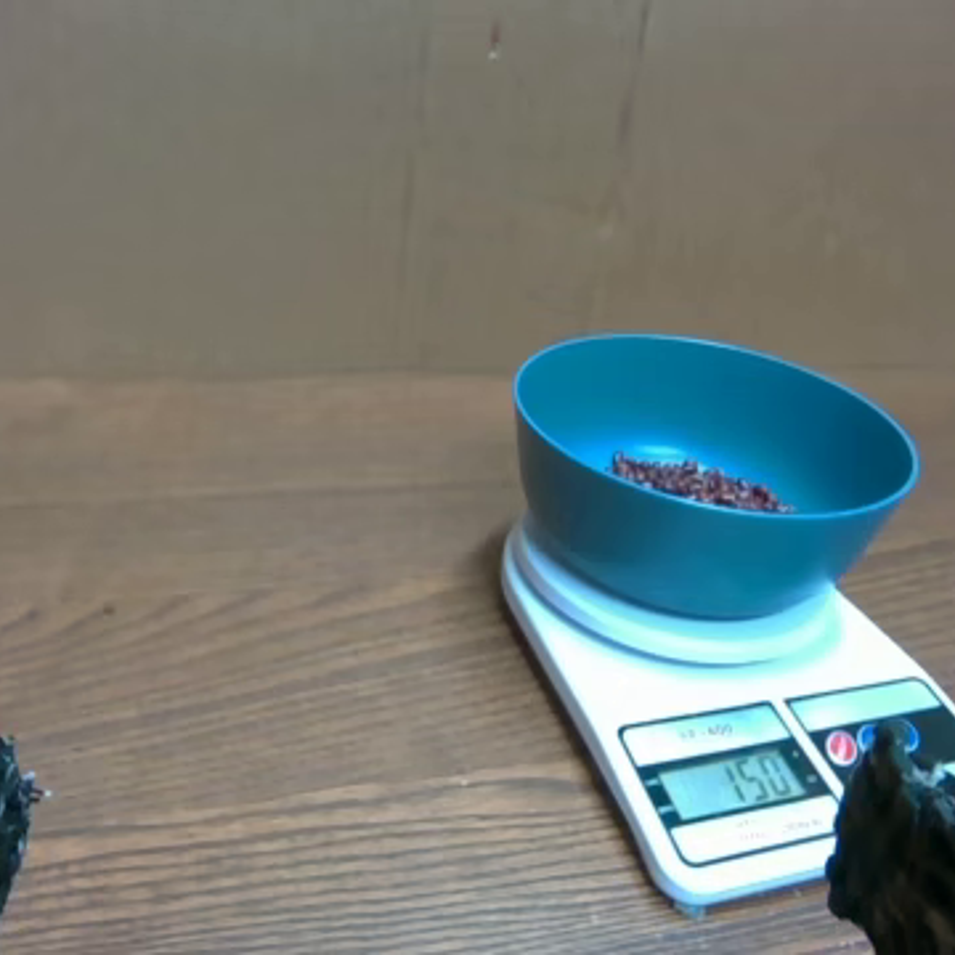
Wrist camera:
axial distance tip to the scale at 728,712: 18 cm
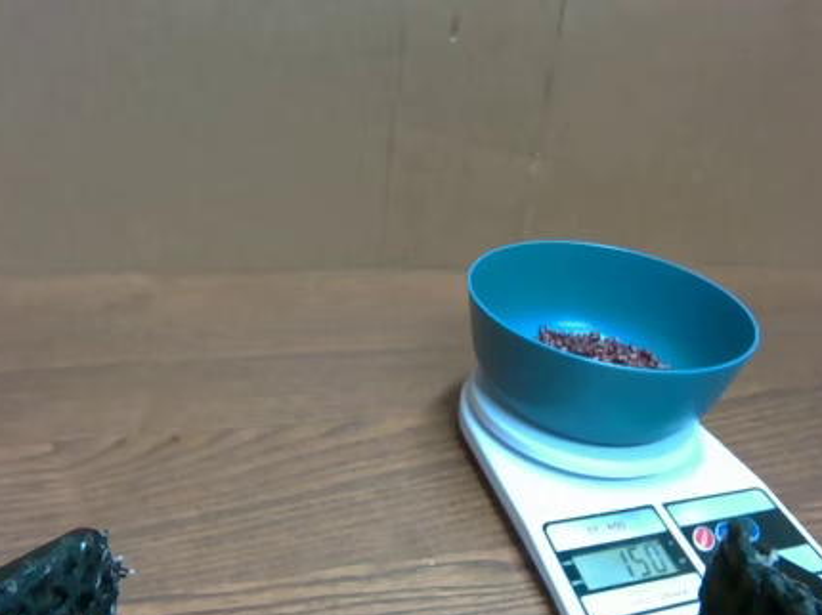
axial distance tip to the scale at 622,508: 19 cm
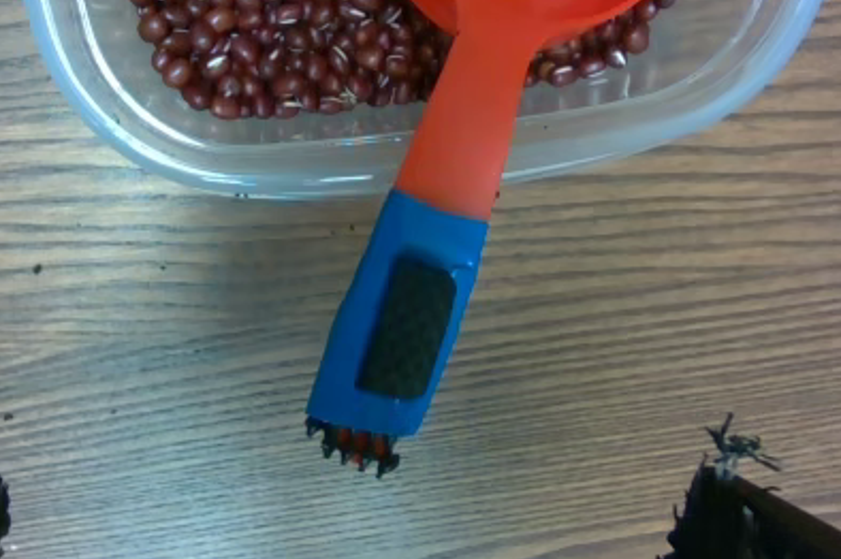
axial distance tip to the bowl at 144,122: 6 cm
